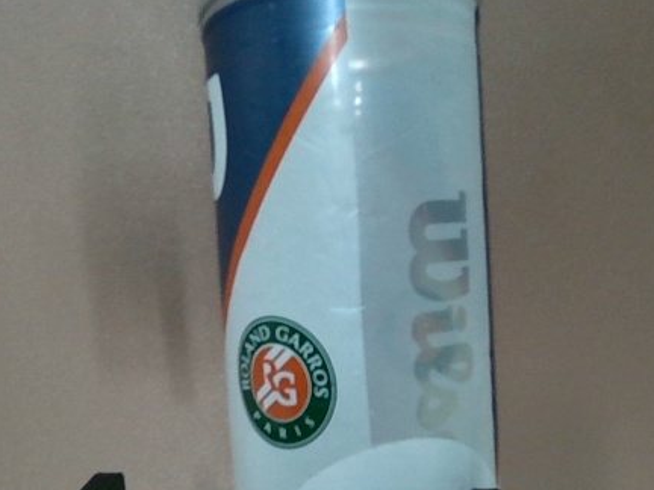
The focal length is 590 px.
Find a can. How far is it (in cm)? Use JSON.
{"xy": [355, 300], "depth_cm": 12.7}
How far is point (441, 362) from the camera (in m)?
0.133
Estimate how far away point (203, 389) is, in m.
0.203
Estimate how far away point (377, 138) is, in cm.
12.6
